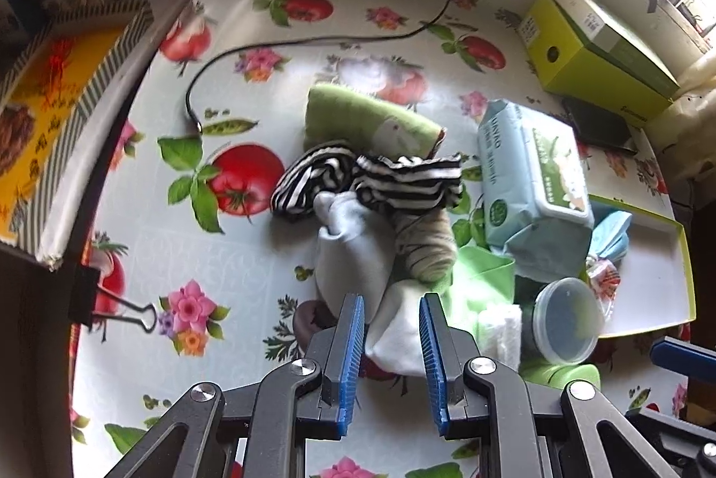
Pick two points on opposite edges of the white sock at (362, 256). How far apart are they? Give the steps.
Real span ≈ 5.3 cm
Endpoints: (317, 257), (394, 256)
Span in pixels = √((394 - 317)² + (257 - 256)²) = 77 px
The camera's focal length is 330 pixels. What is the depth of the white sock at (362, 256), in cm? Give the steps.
Distance = focal length · real span / span in pixels = 330 · 5.3 / 77 = 22.7 cm
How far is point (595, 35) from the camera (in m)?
0.302
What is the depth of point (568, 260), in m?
0.265
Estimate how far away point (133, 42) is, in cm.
26.5
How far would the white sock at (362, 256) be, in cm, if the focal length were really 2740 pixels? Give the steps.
Distance = focal length · real span / span in pixels = 2740 · 5.3 / 77 = 188.6 cm
